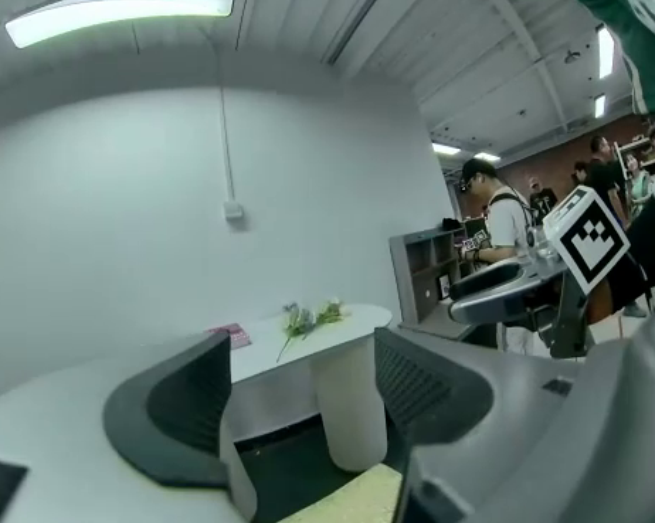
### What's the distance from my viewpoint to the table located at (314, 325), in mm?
861 mm.

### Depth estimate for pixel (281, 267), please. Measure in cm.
112 cm.

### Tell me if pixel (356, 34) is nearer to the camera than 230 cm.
Yes.

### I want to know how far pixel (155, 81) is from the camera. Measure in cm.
76 cm.

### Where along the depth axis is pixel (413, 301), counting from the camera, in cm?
143 cm.

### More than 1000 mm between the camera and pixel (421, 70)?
Yes.

